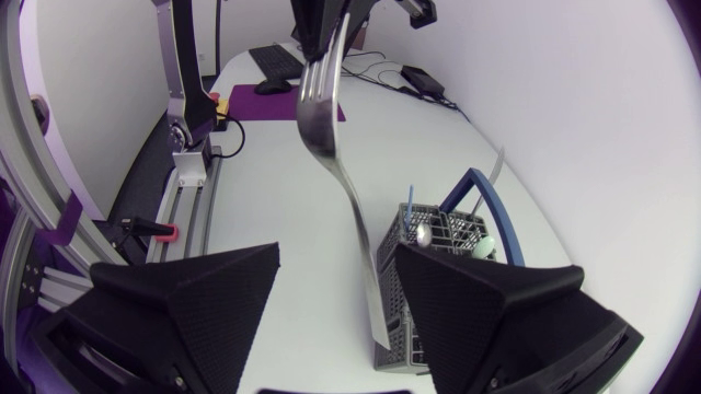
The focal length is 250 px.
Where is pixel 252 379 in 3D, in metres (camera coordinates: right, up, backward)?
(-0.114, -0.252, -0.233)

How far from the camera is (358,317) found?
32.6 cm

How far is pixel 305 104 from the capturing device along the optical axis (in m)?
0.087

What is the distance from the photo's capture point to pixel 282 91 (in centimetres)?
76.1

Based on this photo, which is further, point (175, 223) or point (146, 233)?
point (175, 223)

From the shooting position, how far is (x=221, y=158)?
1.520ft

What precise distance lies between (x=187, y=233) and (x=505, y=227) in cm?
41.3

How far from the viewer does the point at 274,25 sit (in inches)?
83.79

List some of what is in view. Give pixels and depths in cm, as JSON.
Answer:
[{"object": "fork", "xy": [328, 120], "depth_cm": 8.2}]

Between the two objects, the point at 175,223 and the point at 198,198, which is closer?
the point at 175,223

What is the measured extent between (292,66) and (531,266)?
104.1 cm

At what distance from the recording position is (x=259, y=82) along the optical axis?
81.6 cm

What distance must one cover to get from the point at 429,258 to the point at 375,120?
70.7 cm

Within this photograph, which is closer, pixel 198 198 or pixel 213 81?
pixel 198 198

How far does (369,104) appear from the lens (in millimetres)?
822

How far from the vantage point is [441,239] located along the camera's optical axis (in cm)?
30.3

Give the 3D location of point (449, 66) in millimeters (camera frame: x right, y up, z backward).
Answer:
(521, 566, -1013)

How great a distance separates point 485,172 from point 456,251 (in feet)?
1.614
